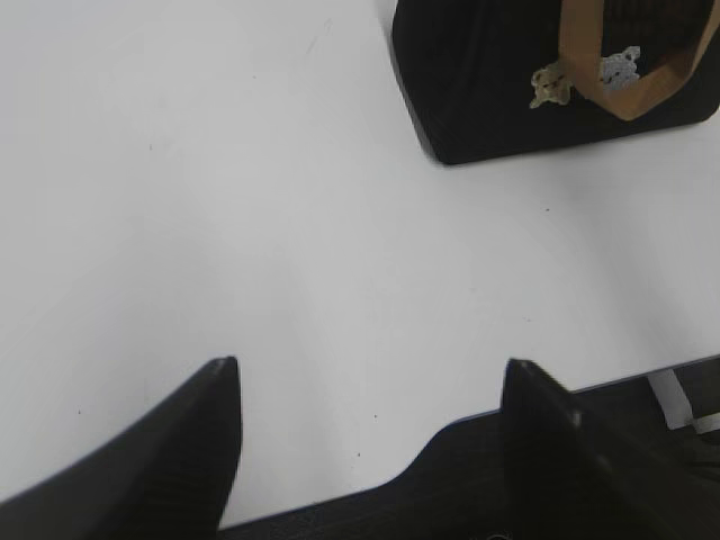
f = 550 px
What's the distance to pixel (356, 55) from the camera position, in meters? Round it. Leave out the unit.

0.46

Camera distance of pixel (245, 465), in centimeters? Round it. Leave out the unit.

30

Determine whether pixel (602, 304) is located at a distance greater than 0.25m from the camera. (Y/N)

Y.

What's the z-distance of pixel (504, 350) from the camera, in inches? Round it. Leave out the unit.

14

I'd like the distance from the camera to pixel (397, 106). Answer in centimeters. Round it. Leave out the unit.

44

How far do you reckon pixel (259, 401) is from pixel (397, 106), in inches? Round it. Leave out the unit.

10

